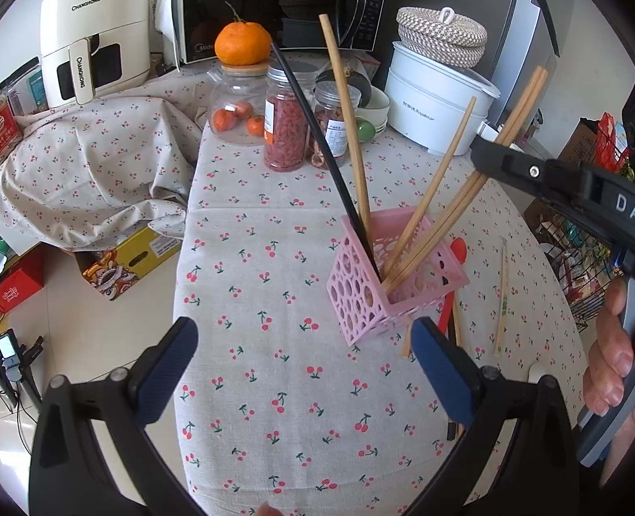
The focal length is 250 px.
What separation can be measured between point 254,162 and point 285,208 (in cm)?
10.1

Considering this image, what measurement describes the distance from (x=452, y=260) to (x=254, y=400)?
193 millimetres

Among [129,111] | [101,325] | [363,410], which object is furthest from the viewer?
[101,325]

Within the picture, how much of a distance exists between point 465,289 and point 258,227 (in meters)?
0.264

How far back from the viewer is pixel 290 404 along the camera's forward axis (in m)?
0.189

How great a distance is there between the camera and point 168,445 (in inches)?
14.64

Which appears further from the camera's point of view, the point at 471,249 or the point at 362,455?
the point at 471,249

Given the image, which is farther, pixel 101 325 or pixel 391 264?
pixel 101 325

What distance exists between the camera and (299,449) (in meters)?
0.167

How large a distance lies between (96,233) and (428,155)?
0.684 m

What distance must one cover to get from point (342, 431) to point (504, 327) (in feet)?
0.784

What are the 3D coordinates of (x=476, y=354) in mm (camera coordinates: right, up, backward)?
(182, -110, -232)

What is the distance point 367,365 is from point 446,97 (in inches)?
16.56

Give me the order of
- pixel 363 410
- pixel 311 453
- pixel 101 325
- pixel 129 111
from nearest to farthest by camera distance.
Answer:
pixel 311 453 → pixel 363 410 → pixel 129 111 → pixel 101 325

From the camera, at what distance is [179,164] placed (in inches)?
16.51

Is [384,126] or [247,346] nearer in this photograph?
[247,346]

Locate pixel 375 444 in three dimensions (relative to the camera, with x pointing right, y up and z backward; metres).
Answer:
(0.053, -0.164, -0.175)

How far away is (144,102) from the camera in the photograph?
298mm

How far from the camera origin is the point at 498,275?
11.78 inches

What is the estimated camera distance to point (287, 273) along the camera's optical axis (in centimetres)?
25.6

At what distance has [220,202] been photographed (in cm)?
28.9

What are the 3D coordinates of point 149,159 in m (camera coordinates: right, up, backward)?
(-0.323, 0.188, -0.385)

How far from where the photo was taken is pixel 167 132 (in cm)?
35.4
